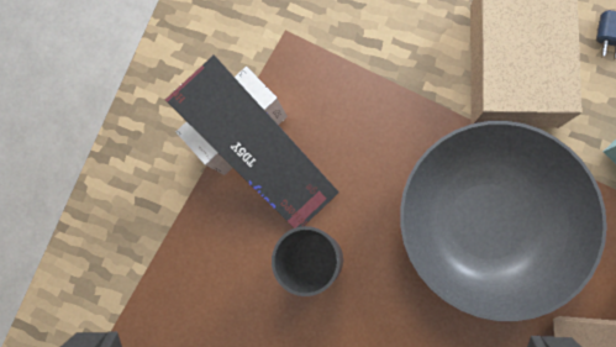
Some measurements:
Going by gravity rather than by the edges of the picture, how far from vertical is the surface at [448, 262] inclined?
around 55 degrees
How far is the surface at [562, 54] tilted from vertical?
around 90 degrees
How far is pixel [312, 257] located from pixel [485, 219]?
around 17.8 cm
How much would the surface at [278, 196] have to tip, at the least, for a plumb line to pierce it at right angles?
around 32 degrees
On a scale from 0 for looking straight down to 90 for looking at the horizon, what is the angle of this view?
around 12 degrees
